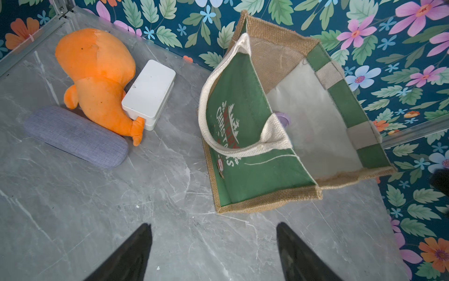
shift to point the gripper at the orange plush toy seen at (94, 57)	22.0 centimetres left / 8.6 centimetres up
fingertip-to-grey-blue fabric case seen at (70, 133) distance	30.6 centimetres
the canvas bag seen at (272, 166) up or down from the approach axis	down
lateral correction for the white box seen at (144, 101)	14.9 centimetres left
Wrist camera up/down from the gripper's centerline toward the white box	up
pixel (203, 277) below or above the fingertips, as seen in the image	below
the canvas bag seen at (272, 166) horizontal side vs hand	right
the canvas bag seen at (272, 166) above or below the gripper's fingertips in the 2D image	above
